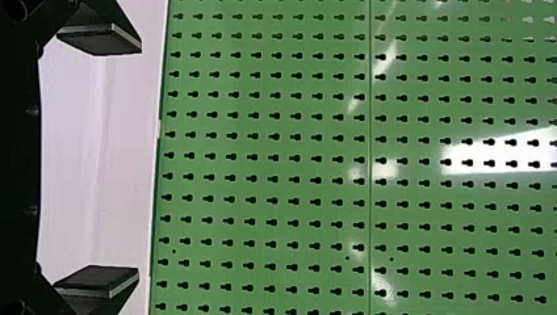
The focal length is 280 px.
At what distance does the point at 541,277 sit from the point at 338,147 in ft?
1.767

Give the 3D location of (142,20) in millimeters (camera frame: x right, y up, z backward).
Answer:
(-279, 287, -580)

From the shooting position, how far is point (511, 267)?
2.057ft

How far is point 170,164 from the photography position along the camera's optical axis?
2.195ft

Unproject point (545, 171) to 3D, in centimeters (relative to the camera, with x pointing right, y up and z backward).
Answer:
(61.2, -2.7, -64.2)

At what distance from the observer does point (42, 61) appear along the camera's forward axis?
355 millimetres

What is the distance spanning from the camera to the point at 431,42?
0.678 m

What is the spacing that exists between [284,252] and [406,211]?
29.3 cm

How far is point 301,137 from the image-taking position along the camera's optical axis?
665mm

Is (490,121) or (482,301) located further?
(490,121)

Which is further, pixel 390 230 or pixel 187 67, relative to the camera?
pixel 187 67

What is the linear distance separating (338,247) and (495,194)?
0.378m

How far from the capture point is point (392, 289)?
63.1cm

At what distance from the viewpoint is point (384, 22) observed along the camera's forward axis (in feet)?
2.255

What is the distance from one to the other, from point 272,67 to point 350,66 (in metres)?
0.186

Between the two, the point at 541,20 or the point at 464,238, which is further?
the point at 541,20

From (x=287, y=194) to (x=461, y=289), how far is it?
0.442m

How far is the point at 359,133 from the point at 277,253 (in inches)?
13.24

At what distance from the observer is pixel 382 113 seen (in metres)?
0.665

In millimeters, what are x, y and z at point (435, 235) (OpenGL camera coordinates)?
(357, -173, -638)

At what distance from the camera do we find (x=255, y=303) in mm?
638
